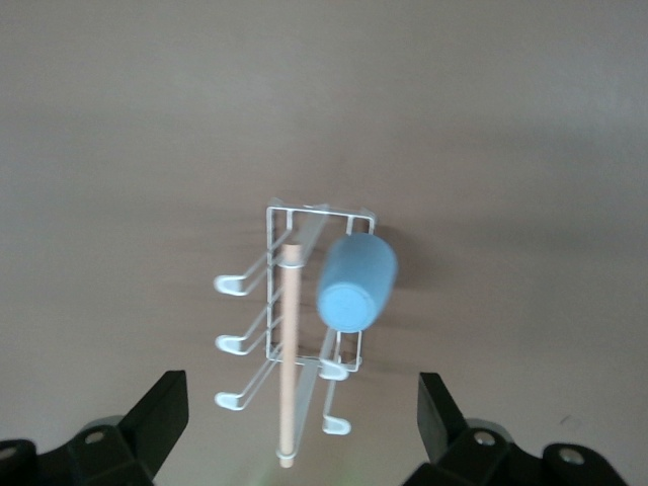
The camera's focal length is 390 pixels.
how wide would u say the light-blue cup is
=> Maybe 2.8 inches.
